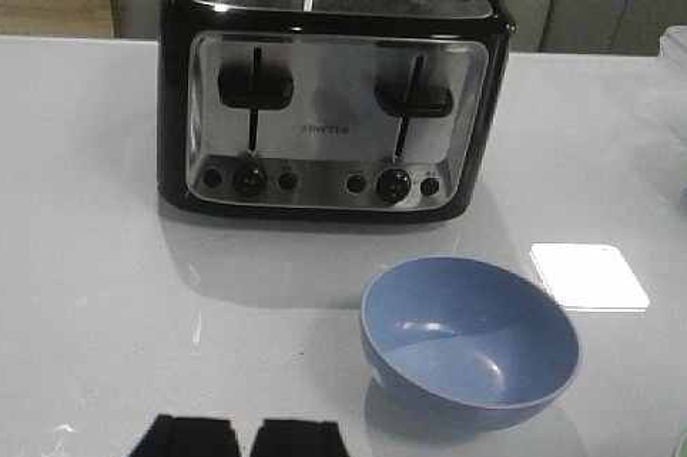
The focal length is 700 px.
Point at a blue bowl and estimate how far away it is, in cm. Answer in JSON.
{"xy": [466, 342], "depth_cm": 49.5}
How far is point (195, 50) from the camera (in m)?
0.500
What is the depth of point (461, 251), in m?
0.592
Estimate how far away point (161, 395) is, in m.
0.463
